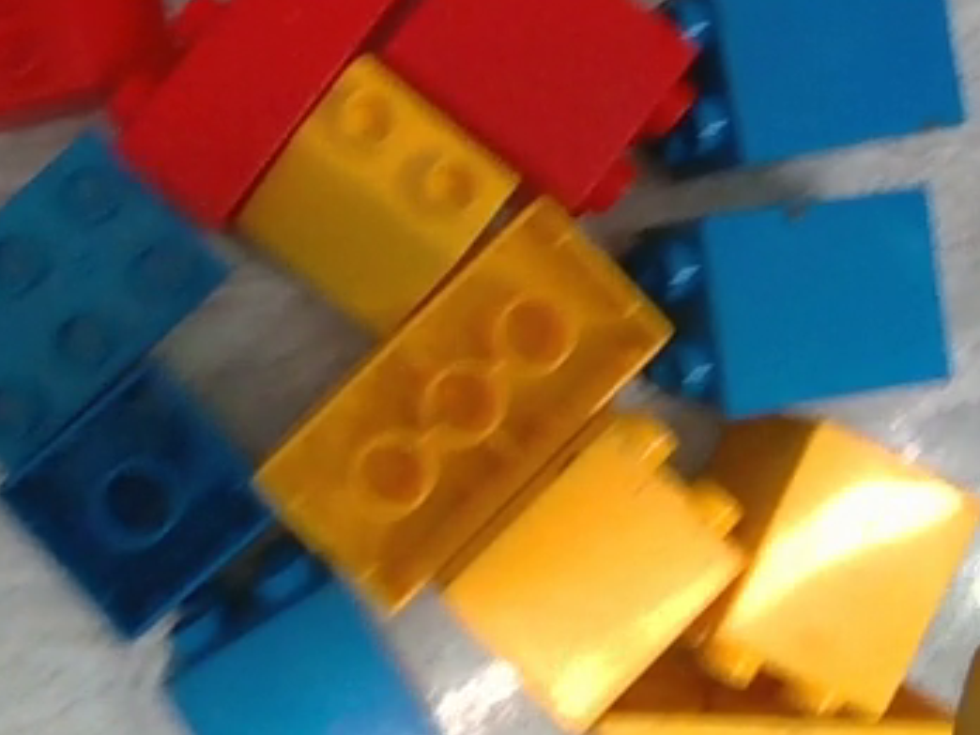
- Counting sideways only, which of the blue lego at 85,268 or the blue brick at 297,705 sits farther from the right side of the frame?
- the blue lego
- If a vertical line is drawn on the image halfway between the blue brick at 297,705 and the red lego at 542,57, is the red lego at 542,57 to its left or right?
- right
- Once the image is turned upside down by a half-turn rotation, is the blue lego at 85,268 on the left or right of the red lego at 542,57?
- right
